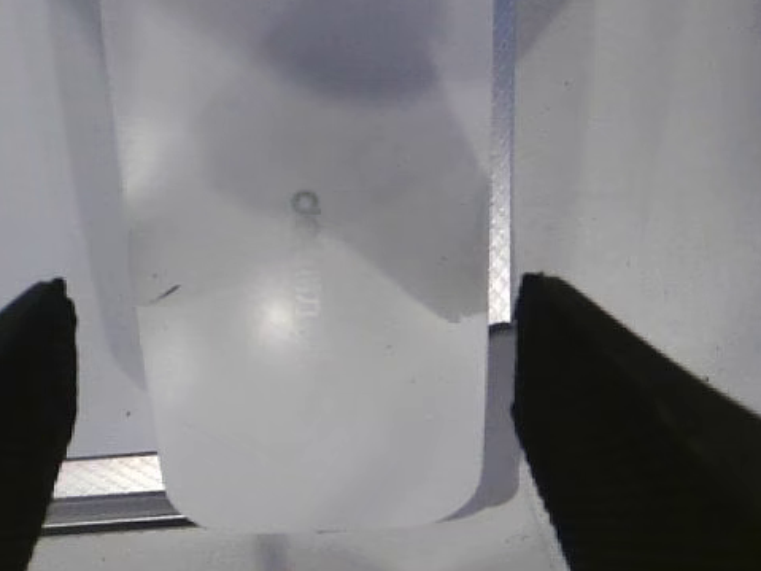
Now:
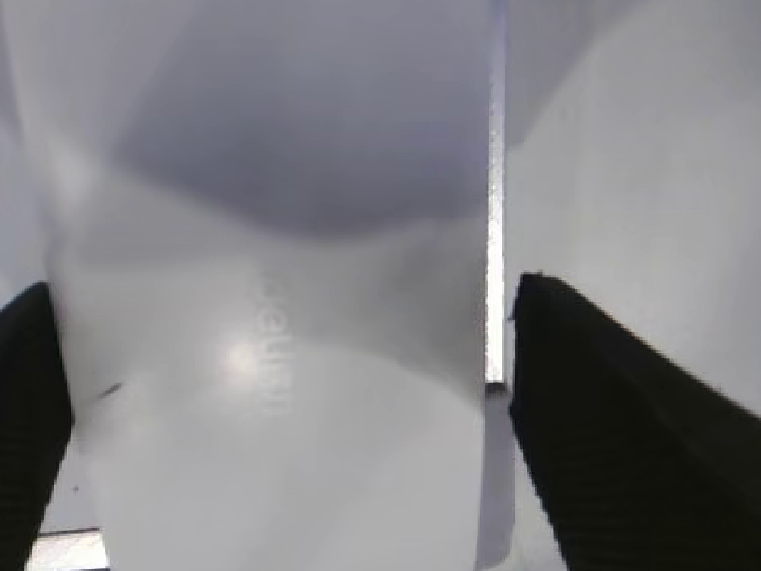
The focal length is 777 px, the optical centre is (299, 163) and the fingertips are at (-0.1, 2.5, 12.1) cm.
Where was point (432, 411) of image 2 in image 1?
[443, 349]
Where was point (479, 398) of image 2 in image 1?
[484, 336]
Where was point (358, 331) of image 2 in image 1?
[378, 256]
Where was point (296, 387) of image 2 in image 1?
[325, 307]
